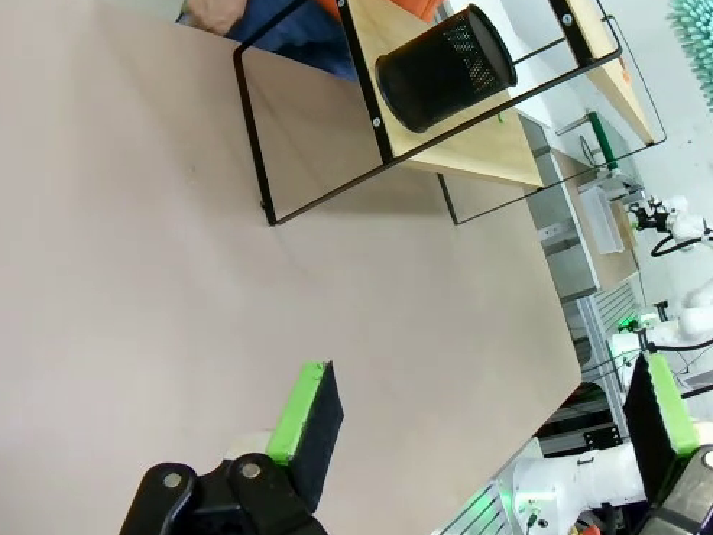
Physically, the black cylinder is about 10.8cm in length.
The depth at the black cylinder is 40.0cm.
